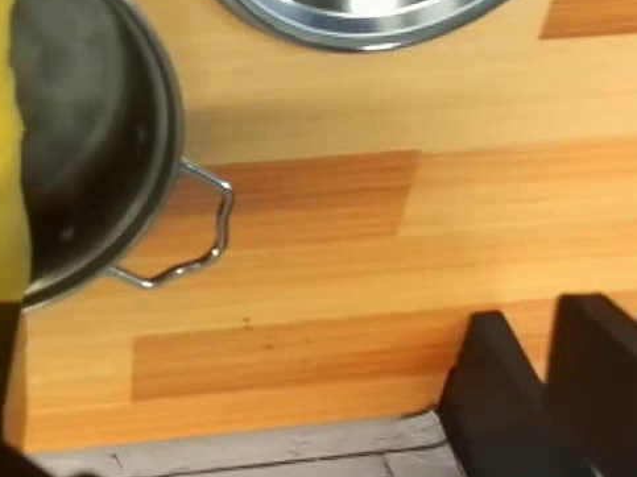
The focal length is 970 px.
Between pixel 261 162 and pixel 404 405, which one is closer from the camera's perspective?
pixel 261 162

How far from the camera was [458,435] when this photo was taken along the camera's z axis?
31.0cm

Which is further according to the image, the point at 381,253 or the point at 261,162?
the point at 381,253

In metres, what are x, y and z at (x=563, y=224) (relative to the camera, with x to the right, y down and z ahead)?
(0.067, -0.004, 0.290)

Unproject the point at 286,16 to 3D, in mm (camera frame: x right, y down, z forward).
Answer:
(-7, -50, 221)

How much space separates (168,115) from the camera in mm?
199

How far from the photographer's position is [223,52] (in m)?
0.225

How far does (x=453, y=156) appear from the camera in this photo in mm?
264

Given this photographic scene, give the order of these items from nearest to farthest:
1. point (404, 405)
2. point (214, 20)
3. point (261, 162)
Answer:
point (214, 20)
point (261, 162)
point (404, 405)

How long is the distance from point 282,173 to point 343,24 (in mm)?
44

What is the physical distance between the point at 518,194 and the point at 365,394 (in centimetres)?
8.2

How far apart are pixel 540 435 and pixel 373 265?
6.2 centimetres

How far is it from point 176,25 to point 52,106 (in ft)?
0.110

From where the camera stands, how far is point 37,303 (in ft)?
0.707

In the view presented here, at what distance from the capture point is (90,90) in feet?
0.703

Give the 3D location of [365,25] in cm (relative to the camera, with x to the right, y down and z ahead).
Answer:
(1.0, -4.9, 22.8)

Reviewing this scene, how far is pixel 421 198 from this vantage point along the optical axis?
270 mm

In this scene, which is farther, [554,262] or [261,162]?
[554,262]

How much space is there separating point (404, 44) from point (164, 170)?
2.63 inches

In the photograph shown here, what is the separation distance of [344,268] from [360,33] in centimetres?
7.5

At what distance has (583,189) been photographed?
0.283 meters

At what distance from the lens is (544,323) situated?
313 mm

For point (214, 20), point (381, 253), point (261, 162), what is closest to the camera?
point (214, 20)
